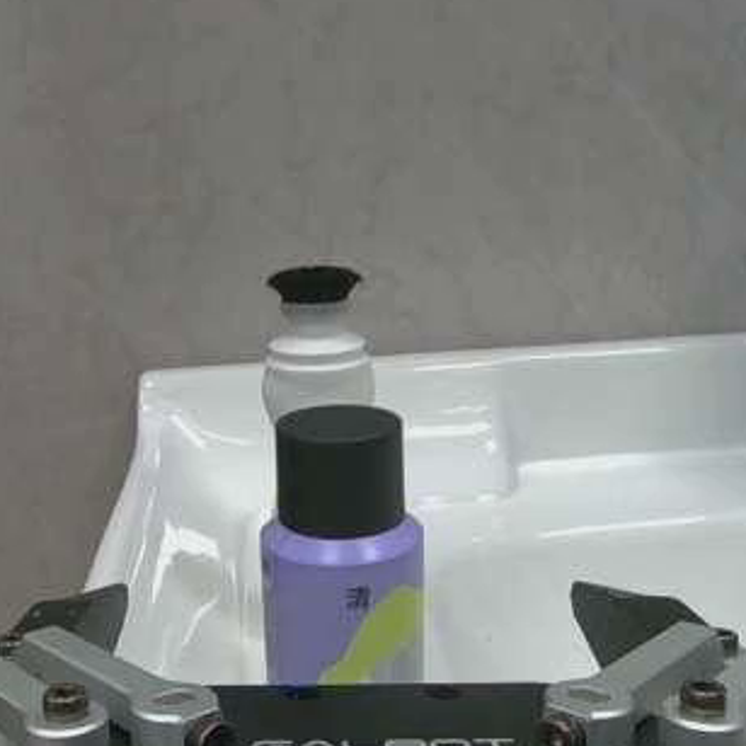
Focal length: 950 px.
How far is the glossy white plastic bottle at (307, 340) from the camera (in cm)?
36.1
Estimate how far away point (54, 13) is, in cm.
52.9
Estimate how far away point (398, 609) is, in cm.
24.5
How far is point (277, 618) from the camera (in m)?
0.25
